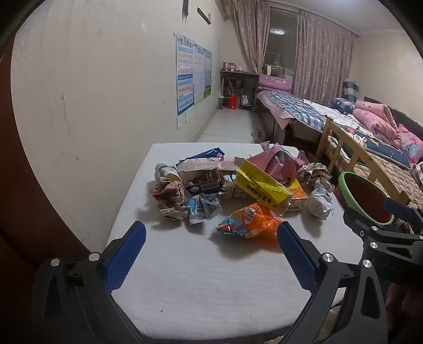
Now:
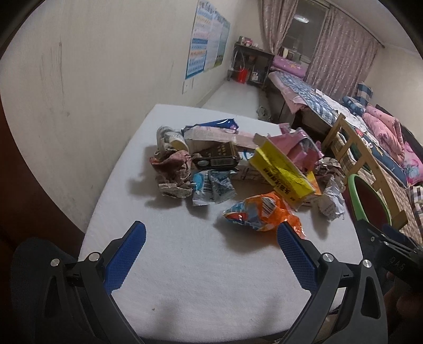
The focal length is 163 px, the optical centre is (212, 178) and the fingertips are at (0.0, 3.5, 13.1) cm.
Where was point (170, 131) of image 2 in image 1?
[165, 166]
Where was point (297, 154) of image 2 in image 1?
[273, 167]
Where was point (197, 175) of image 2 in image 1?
[191, 200]
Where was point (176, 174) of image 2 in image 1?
[173, 200]
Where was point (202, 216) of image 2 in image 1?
[199, 232]
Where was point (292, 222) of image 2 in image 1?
[277, 226]
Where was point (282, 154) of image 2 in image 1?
[259, 170]
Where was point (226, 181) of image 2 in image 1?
[215, 201]
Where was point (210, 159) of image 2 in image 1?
[200, 185]
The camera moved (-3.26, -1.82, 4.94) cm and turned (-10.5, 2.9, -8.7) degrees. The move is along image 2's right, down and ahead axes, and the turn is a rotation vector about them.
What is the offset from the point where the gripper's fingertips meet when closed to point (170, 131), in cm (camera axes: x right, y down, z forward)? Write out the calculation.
Same point in image 1: (165, 166)
Lens distortion: too large to triangulate
Depth ~ 27.3 cm
Right of the camera ~ -7.4 cm
Down from the camera ~ -8.4 cm
Offset = (right, down, depth) - fingertips = (-7.4, -8.4, 27.3) - (0.0, 3.5, 13.1) = (-7.4, -11.9, 14.2) cm
If I closed now, would that point be between the fingertips? no
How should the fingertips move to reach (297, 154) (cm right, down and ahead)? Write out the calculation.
Same point in image 1: (273, 167)
Lens distortion: too large to triangulate
Depth ~ 24.3 cm
Right of the camera ~ 14.1 cm
Down from the camera ~ -4.1 cm
Offset = (right, down, depth) - fingertips = (14.1, -4.1, 24.3) - (0.0, 3.5, 13.1) = (14.1, -7.6, 11.2) cm
If I closed now, would that point be between the fingertips? no
